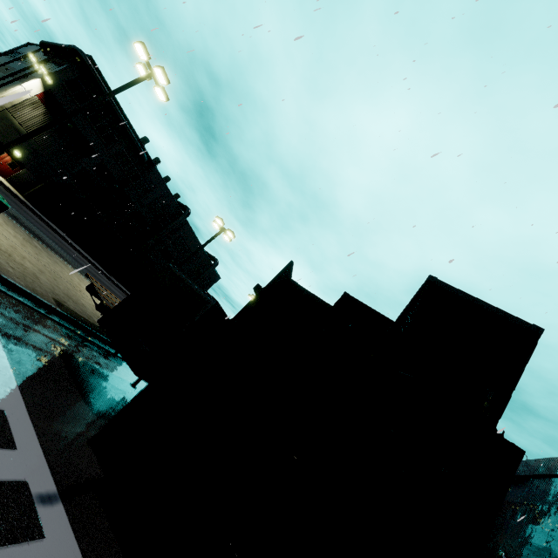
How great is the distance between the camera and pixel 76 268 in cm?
2314

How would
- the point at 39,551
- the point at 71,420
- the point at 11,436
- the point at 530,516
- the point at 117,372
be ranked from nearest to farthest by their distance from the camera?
the point at 39,551 → the point at 11,436 → the point at 71,420 → the point at 117,372 → the point at 530,516

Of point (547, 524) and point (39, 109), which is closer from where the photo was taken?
point (547, 524)

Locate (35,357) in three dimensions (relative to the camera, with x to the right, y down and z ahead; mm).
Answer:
(-5957, 1908, 6820)

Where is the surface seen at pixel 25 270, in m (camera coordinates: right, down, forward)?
(-9.63, -0.31, 10.61)

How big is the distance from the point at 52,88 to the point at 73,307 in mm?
30702

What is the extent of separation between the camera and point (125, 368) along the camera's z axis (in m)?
12.0

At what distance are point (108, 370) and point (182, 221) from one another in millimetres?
39186

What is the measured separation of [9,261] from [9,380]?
6.92 meters

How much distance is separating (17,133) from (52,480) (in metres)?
38.3

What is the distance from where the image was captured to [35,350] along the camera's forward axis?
7.05 m

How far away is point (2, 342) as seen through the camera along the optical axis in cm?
615

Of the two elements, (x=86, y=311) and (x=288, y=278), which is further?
(x=86, y=311)

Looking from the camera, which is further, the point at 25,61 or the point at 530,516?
the point at 25,61

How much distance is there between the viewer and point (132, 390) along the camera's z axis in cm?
1061

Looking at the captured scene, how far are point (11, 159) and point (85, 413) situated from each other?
119 ft

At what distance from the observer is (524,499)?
1485 cm

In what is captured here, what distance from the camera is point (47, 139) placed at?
30.5m

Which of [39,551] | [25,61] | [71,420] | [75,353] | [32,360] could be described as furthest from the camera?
[25,61]

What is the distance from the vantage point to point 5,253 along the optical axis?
10.3m

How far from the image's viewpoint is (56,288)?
12.1 m

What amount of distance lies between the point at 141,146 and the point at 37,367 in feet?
129

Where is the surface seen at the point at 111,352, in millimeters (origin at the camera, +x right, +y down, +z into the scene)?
(-7261, 3187, 12070)
